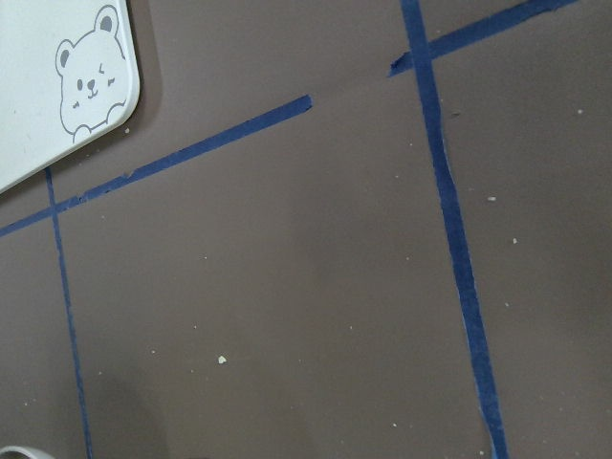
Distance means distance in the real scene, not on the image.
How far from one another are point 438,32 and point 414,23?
1.5cm

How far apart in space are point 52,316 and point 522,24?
0.493 meters

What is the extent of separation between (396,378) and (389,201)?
0.338ft

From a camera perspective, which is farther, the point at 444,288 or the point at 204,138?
the point at 204,138

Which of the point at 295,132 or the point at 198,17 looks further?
the point at 198,17

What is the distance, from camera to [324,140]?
276mm

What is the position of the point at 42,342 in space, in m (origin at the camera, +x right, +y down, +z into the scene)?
(-0.290, 0.126, 0.484)

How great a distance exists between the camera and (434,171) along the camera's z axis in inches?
9.43

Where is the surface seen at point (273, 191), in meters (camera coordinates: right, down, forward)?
(-0.023, -0.025, 0.300)

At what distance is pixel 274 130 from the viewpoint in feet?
0.974

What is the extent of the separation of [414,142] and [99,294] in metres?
0.328

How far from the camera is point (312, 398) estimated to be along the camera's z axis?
291mm

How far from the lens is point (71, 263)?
0.443 meters

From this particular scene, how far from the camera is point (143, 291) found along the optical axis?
38.2cm

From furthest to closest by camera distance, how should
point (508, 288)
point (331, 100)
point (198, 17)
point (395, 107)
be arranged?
1. point (198, 17)
2. point (331, 100)
3. point (395, 107)
4. point (508, 288)

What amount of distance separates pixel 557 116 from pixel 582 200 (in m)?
0.041

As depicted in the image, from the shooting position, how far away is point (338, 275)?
276 mm

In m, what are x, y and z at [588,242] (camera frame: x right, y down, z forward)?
(0.129, 0.007, 0.202)

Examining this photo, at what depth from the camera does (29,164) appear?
47.1cm

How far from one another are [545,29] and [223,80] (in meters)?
0.207

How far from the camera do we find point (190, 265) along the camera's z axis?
0.348 m

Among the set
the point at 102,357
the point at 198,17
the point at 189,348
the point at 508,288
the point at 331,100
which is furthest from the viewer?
the point at 102,357

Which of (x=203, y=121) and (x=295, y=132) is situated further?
(x=203, y=121)
